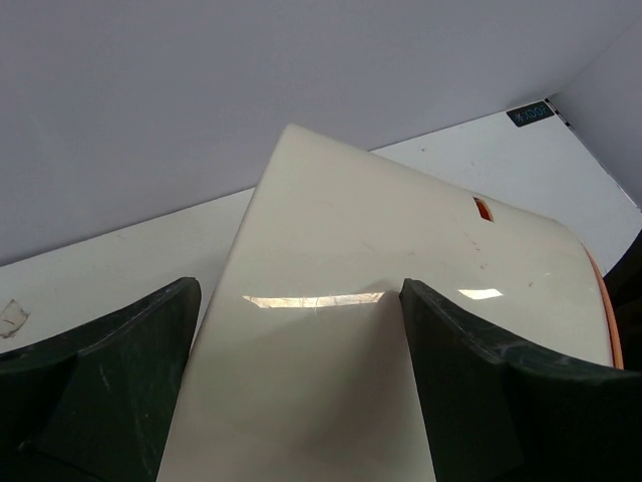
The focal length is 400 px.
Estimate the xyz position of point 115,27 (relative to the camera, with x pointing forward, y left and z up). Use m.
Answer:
(0.216, 0.110, 0.120)

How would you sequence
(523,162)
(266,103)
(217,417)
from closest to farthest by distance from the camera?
(217,417) < (266,103) < (523,162)

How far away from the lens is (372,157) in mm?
192

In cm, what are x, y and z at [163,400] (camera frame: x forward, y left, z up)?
(11.6, 4.5, -4.6)

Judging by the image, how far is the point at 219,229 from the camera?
41.5cm

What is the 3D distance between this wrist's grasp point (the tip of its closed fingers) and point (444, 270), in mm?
58

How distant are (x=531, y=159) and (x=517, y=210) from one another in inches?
19.02

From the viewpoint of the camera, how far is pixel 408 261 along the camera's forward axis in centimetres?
15.4

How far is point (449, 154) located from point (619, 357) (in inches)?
17.40

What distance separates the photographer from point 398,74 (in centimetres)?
40.3

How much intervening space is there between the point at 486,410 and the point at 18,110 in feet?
0.92

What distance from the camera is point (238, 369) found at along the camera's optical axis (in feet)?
0.41

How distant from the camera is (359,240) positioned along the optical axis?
153mm

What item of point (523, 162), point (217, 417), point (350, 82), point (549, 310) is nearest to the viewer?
point (217, 417)

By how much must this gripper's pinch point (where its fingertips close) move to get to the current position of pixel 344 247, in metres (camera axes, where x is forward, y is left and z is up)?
(0.000, -0.017, 0.016)

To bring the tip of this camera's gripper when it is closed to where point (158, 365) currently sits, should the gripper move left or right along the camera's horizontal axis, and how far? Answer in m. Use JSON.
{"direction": "left", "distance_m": 0.039}

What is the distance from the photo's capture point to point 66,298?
1.134 feet

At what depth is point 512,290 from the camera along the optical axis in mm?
161

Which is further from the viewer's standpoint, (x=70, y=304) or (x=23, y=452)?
(x=70, y=304)

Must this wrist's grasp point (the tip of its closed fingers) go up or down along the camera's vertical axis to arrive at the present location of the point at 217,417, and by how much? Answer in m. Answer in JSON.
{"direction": "down", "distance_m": 0.037}

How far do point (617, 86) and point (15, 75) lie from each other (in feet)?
2.70

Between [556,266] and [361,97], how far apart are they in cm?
28.8

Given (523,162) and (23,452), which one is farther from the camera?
(523,162)

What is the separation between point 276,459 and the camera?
0.12 m

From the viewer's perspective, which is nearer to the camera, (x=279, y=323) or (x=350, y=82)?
(x=279, y=323)

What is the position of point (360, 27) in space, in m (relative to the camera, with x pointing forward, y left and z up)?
(0.315, -0.038, 0.175)

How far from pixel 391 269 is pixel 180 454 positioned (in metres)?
0.09
